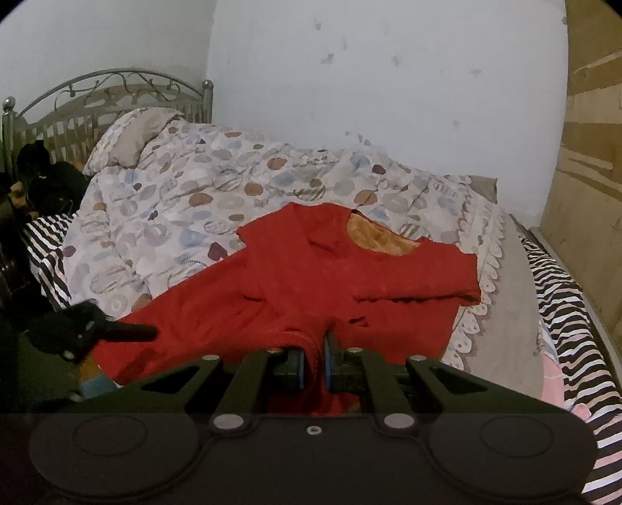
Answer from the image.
How far from the camera would you say the spot at pixel (407, 163) is?
Answer:
roughly 1.49 metres
Give me the range from the camera to the spot at pixel (257, 113).
Answer:
roughly 1.73 metres
Say which is nearer to the lens: the spot at pixel (157, 231) or the spot at pixel (253, 94).
Answer:
the spot at pixel (157, 231)
How far does the camera sit from the spot at pixel (426, 41)?
Answer:
roughly 1.13 metres
Tell which is farther away: the spot at pixel (561, 249) or the spot at pixel (474, 161).
Answer:
the spot at pixel (474, 161)
dist the spot at pixel (561, 249) to the spot at pixel (157, 231)?
Answer:
roughly 1.47 metres
Distance from the spot at pixel (426, 41) to the spot at pixel (474, 161)?
Answer:
roughly 0.72 metres
